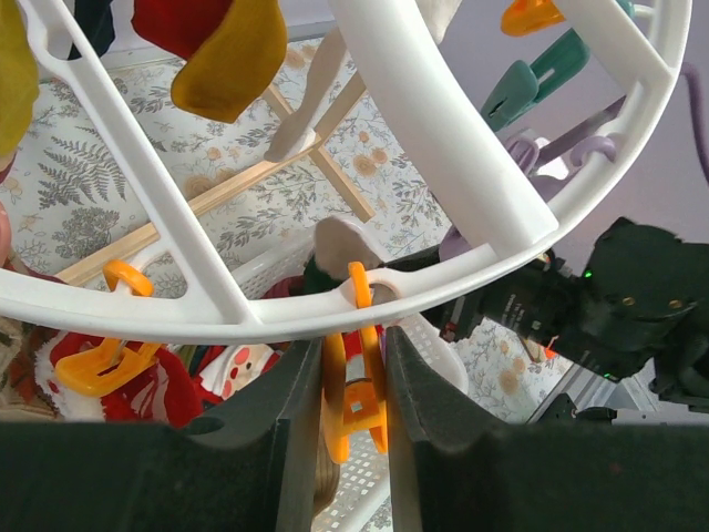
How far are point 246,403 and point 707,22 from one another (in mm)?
791

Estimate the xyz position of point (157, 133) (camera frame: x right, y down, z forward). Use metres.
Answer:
(-0.244, -0.164, 0.594)

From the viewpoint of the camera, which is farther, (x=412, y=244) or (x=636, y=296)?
(x=412, y=244)

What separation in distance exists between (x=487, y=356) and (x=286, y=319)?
0.66 meters

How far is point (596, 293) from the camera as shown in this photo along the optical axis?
10.32 inches

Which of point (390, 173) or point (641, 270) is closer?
point (641, 270)

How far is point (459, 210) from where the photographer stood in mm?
135

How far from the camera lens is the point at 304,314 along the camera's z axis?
119 millimetres

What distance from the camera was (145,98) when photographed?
23.73 inches

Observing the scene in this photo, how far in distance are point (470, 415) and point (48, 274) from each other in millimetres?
520

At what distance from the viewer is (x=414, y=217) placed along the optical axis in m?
0.76

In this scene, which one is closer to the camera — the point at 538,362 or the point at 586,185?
the point at 586,185

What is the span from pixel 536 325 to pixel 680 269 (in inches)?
3.90

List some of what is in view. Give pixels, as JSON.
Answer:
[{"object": "orange plastic clip", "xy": [367, 427]}]

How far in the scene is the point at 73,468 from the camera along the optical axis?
3.3cm

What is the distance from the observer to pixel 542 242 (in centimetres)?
12.9

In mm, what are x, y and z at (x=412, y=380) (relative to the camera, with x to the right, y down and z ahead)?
(12, 24, 98)

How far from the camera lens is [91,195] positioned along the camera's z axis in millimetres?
530
